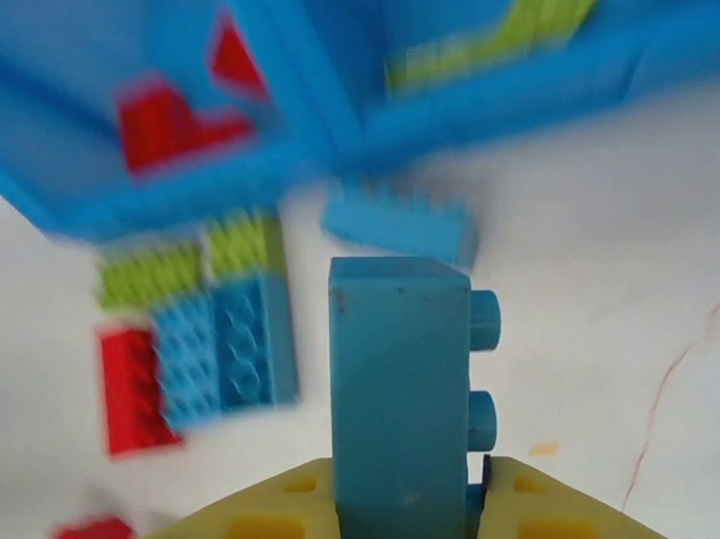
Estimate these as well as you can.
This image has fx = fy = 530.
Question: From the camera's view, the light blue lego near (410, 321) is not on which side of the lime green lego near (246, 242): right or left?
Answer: Left.

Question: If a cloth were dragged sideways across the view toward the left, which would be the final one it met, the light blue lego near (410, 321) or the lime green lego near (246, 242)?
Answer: The lime green lego.

